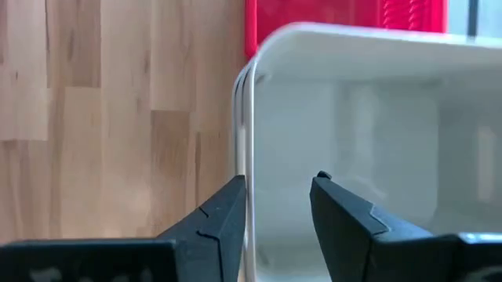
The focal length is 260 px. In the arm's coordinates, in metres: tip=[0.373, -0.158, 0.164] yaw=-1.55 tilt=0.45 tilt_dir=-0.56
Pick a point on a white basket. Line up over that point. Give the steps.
White basket: pixel (369, 104)
Where the gripper would land: (223, 160)
Gap right in the picture: about 0.157 m
Gap up in the picture: about 0.063 m
Picture right, in the arm's axes = (cos(yaw), sin(yaw)) = (cos(-1.55), sin(-1.55)) = (0.021, -1.000)
Picture up, in the arm's axes = (-sin(yaw), cos(yaw)) = (1.000, 0.021)
Move = gap right * picture right + gap up * picture up = 0.157 * (0.021, -1.000) + 0.063 * (1.000, 0.021) = (0.066, -0.156) m
Target = tip + move = (0.373, -0.158) + (0.066, -0.156) = (0.439, -0.314) m
Distance to move = sqrt(0.066^2 + (-0.156)^2) = 0.169 m
Lined up before the move (within 0.02 m)? 0.169 >= 0.02, so no
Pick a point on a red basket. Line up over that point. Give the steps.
Red basket: pixel (409, 15)
Where the gripper would land: (223, 160)
Gap right in the picture: about 0.202 m
Gap up in the picture: about 0.165 m
Picture right, in the arm's axes = (cos(yaw), sin(yaw)) = (cos(-1.55), sin(-1.55)) = (0.021, -1.000)
Picture up, in the arm's axes = (-sin(yaw), cos(yaw)) = (1.000, 0.021)
Move = gap right * picture right + gap up * picture up = 0.202 * (0.021, -1.000) + 0.165 * (1.000, 0.021) = (0.169, -0.199) m
Target = tip + move = (0.373, -0.158) + (0.169, -0.199) = (0.542, -0.357) m
Distance to move = sqrt(0.169^2 + (-0.199)^2) = 0.261 m
Lined up before the move (within 0.02 m)? 0.261 >= 0.02, so no
